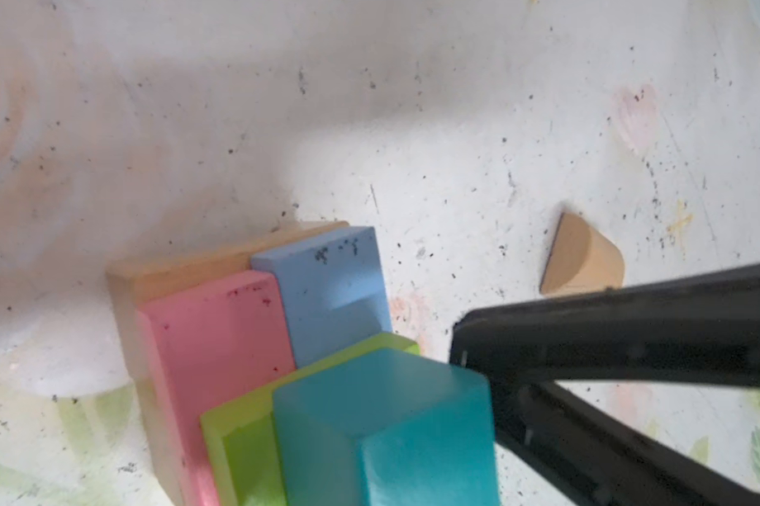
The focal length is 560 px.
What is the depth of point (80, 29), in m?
0.140
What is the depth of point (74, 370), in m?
0.144
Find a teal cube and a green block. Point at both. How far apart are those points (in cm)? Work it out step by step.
Teal cube: pixel (387, 423), depth: about 8.8 cm
Green block: pixel (238, 427), depth: about 10.7 cm
Gap in the image plane: about 2.7 cm
Depth gap = 10.7 - 8.8 = 1.9 cm
Total distance = sqrt(gap in the image plane^2 + depth gap^2) = sqrt(2.7^2 + 1.9^2) = 3.3 cm
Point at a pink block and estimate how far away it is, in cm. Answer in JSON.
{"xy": [216, 337], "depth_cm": 11.6}
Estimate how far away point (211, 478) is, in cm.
11.8
